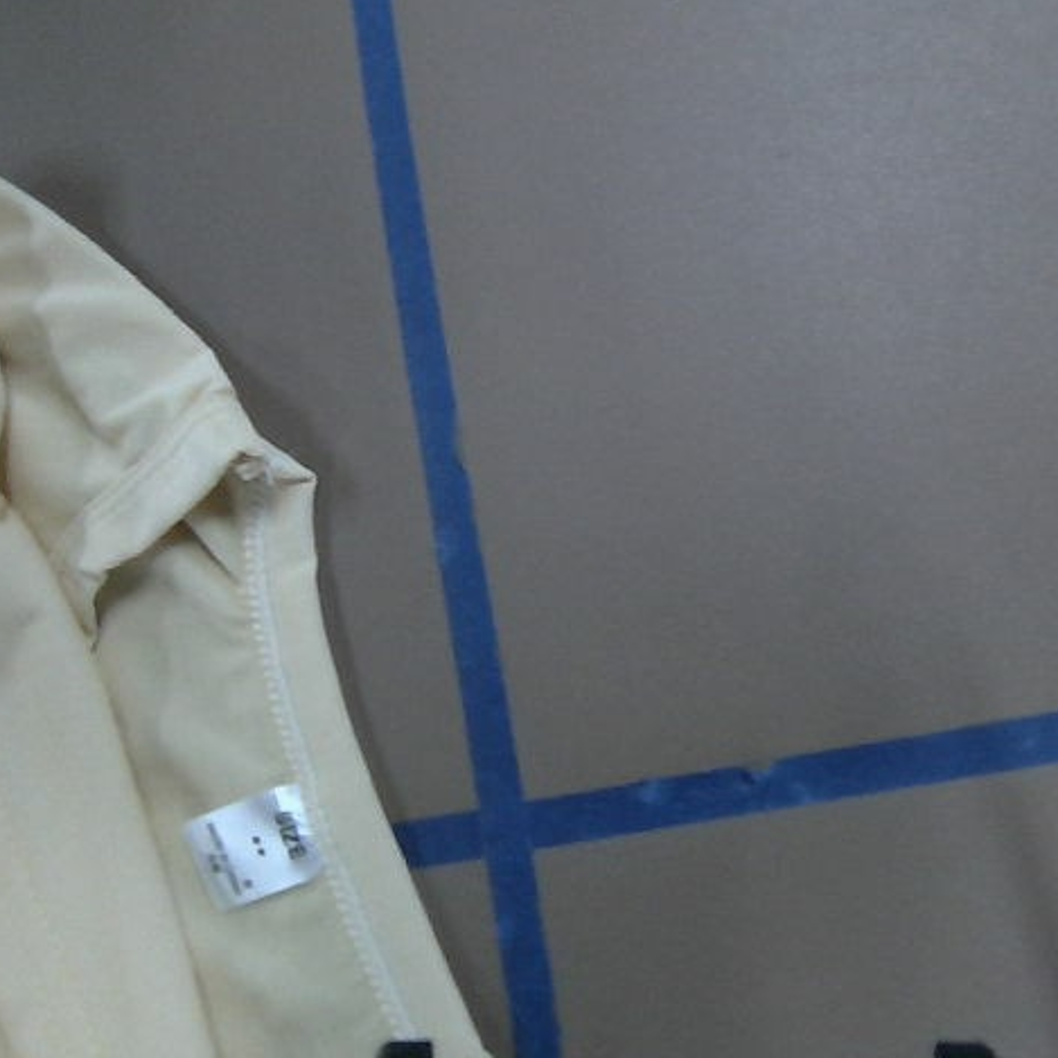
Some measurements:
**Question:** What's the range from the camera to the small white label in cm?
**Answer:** 22.0 centimeters

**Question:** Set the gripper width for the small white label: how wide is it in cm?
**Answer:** 2.6 centimeters

